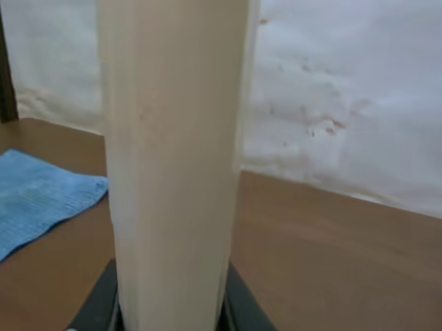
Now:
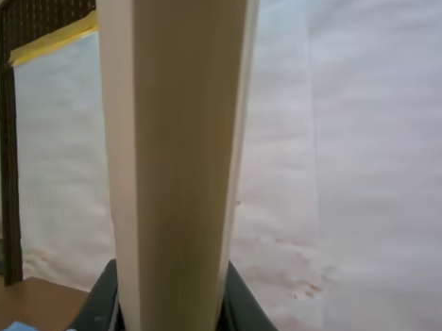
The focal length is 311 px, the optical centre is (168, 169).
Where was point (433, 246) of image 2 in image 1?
out of view
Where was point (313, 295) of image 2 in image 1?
[334, 132]
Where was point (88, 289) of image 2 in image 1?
[86, 129]
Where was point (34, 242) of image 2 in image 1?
[26, 82]
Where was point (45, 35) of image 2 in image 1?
out of view
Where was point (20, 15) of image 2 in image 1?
out of view
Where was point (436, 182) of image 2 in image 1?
out of view
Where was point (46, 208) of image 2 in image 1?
[35, 39]
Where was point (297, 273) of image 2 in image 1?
[321, 107]
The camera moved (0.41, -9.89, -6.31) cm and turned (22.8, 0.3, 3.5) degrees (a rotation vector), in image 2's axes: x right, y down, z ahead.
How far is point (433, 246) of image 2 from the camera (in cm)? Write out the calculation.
In image 1: out of view, so can't triangulate
Depth ~ 43.0 cm
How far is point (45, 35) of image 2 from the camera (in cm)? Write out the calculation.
In image 1: out of view, so can't triangulate
Depth ~ 83.4 cm
